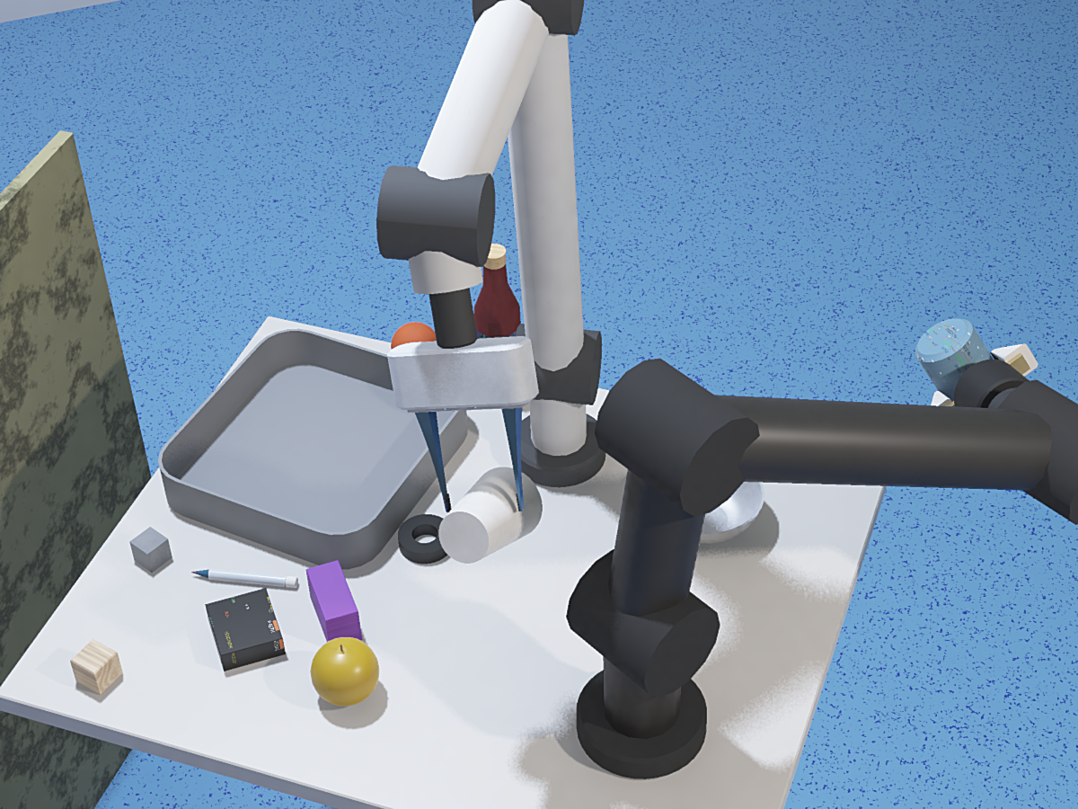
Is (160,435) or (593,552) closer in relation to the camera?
(593,552)

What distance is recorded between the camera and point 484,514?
74.51 inches

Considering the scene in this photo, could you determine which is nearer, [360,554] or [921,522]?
[360,554]

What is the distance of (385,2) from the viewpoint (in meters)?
4.939

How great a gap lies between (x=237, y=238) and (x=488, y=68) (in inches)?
95.74

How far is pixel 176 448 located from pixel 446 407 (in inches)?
24.99

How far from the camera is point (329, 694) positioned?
211.8cm

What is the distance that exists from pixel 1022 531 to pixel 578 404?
4.696 feet

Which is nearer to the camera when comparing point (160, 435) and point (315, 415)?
point (315, 415)

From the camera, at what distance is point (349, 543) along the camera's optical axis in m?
2.284

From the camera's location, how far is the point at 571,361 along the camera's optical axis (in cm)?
229.4

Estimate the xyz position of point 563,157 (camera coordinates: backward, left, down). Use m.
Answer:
(-2.042, -0.026, -0.264)

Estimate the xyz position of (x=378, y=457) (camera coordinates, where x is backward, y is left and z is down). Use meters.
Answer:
(-2.451, 0.206, 0.069)

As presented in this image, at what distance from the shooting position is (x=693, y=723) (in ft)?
6.824

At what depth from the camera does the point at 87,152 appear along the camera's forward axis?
4.468 m

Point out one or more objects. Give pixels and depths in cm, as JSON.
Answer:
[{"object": "bin", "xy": [305, 451], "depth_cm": 246.3}, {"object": "marker", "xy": [249, 577], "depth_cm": 229.0}]

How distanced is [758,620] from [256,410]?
0.736 meters

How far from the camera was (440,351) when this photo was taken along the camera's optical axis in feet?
6.183
